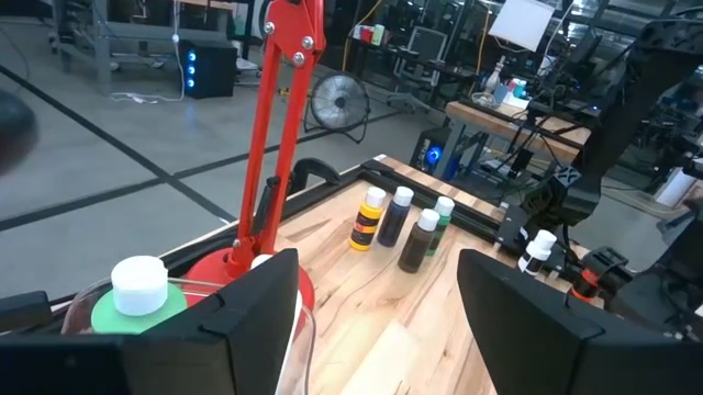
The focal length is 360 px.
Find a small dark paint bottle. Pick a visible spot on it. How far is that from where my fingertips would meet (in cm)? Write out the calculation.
Where the fingertips would meet: at (386, 263), depth ≈ 11.0 cm
Small dark paint bottle: at (399, 207), depth ≈ 55.8 cm
Ahead = object depth - fingertip depth = 55.8 - 11.0 = 44.8 cm
Right of the fingertips ≈ 6.1 cm
Down from the fingertips ≈ -0.8 cm
Distance = √(ahead² + right² + down²) = √(44.8² + 6.1² + (-0.8)²) = 45.2 cm
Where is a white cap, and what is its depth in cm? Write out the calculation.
Pixel: (140, 273)
Edge pixels: (139, 256), (139, 315)
Apparent span = 315 - 256 = 59 px
True span ≈ 3.3 cm
Distance = focal length × true span / apparent span = 360 × 3.3 / 59 = 20.1 cm
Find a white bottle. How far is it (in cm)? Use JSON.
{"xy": [538, 251], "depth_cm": 56.2}
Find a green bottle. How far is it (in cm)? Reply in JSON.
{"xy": [445, 203], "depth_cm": 55.9}
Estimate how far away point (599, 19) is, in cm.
388.8
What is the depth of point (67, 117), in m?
2.447
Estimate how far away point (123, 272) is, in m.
0.194
